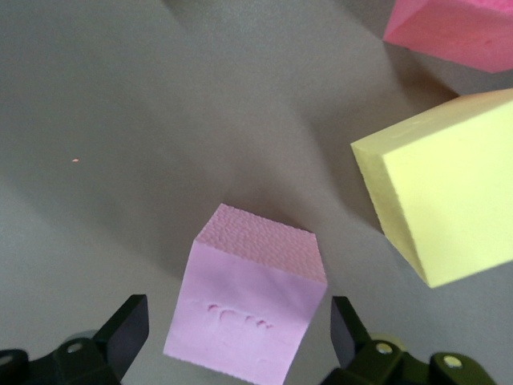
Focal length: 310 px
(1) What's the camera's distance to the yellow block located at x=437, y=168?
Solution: about 4 inches
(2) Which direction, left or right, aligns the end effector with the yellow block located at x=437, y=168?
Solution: right
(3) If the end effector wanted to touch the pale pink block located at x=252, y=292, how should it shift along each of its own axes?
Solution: 0 inches right; 1 inch up; 1 inch back
